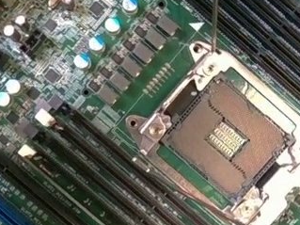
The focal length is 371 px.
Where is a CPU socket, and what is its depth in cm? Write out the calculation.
Pixel: (223, 135)
Opposite edges: (171, 93), (288, 194)
Size in pixels = sqrt((288 - 171)^2 + (194 - 93)^2) = 155 px
Actual size: about 8.7 cm
Distance from the camera = focal length * actual size / size in pixels = 371 * 8.7 / 155 = 20.8 cm
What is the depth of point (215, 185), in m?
0.216
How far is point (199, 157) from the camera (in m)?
0.216
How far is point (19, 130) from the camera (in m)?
0.216
